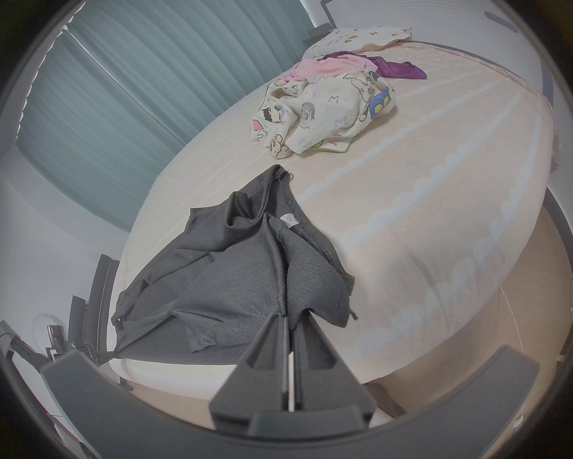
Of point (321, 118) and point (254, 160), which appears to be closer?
point (321, 118)

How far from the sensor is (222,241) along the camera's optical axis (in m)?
0.170

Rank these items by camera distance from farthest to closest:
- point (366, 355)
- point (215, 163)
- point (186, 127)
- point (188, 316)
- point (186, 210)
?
point (186, 127)
point (215, 163)
point (186, 210)
point (188, 316)
point (366, 355)

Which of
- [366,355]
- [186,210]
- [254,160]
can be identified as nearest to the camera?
[366,355]

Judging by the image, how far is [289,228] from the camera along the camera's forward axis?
0.483 ft

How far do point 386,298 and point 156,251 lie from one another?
46.4 centimetres

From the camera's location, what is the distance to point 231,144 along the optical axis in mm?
391

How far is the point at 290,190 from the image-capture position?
189 millimetres

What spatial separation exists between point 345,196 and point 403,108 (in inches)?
7.98

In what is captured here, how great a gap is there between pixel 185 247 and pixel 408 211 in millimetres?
282

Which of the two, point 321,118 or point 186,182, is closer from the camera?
point 321,118

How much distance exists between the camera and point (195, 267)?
19.6 cm

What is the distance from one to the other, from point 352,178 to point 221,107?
1.609 meters

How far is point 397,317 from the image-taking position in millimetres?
85

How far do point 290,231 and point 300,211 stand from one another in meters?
0.035

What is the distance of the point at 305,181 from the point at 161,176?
49.01 inches

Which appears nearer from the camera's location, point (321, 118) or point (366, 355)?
point (366, 355)

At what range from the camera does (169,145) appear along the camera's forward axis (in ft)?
3.950

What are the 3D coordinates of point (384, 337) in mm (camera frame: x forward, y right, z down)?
(84, 69, 75)

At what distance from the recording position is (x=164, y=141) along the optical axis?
1.152m

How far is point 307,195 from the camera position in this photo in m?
0.175

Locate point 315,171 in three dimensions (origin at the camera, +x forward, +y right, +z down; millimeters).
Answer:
(188, 37, -74)

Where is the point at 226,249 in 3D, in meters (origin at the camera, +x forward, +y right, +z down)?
(0.167, -0.067, 0.021)
